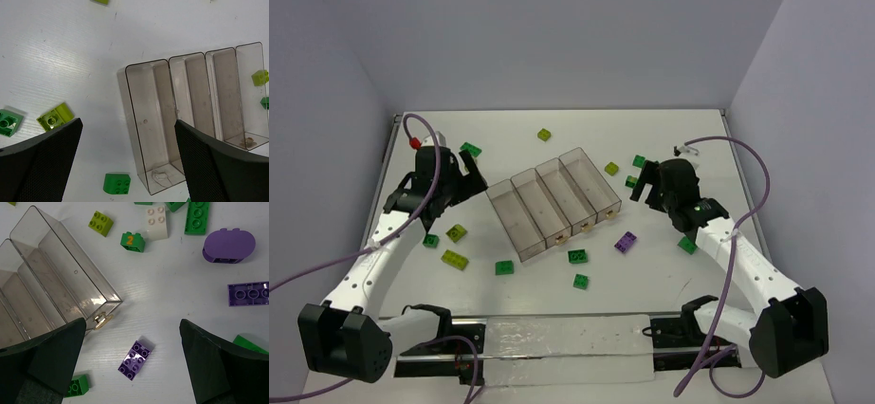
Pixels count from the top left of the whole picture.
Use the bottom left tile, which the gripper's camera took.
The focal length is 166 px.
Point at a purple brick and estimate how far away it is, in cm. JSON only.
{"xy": [135, 359], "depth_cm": 27.8}
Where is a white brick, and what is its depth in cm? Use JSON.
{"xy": [156, 216], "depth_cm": 26.4}
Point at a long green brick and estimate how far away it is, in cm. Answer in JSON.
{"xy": [197, 218], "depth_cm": 25.5}
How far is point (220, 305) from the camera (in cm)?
25.7
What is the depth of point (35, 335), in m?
0.362
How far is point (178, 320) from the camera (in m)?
0.276
